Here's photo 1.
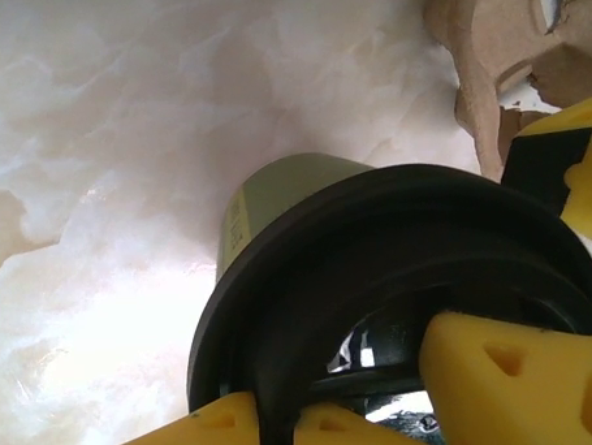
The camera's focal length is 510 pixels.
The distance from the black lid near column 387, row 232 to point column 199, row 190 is 12 cm.
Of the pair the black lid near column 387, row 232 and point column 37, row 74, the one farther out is point column 37, row 74.
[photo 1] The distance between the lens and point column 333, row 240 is 9 cm.
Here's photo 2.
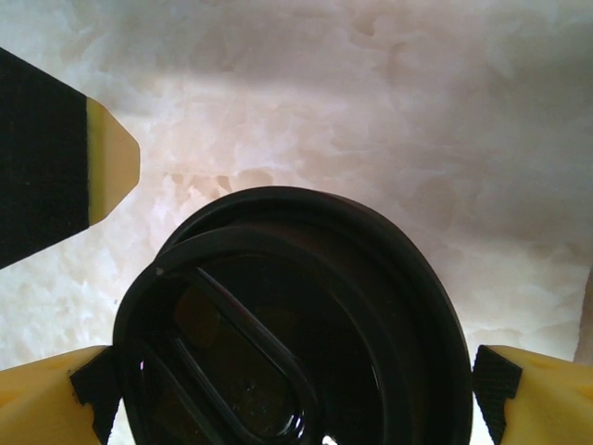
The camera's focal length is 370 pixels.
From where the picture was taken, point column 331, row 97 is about 20 cm away.
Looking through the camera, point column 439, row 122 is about 17 cm away.
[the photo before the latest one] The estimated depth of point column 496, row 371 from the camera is 7 cm.
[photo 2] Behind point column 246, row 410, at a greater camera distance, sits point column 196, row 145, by 14 cm.
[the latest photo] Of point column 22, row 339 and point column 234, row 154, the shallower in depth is point column 234, row 154.
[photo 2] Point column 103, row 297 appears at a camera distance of 27 cm.
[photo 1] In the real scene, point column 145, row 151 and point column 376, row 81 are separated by 9 cm, point to point.
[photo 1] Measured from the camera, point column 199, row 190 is 19 cm away.
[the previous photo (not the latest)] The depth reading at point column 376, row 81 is 20 cm.
